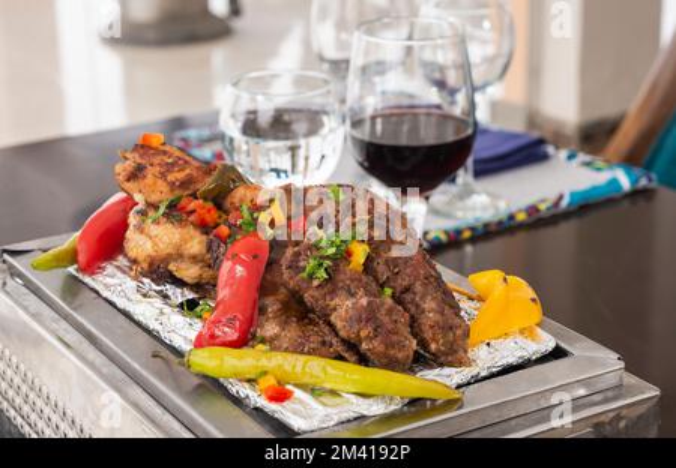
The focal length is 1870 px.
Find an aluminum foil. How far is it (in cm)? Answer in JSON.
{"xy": [305, 401], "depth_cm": 107.2}
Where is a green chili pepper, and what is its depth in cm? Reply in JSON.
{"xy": [314, 372], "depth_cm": 107.9}
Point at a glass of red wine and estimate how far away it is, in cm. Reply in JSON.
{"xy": [410, 105], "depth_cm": 146.4}
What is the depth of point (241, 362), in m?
1.091
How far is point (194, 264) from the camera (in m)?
1.209
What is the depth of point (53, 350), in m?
1.184
